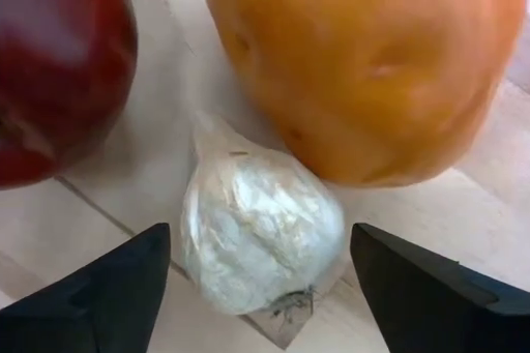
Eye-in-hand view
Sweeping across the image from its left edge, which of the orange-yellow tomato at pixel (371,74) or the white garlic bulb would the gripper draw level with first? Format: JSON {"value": "the white garlic bulb"}
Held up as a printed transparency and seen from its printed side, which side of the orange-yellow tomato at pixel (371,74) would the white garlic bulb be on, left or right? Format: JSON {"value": "left"}
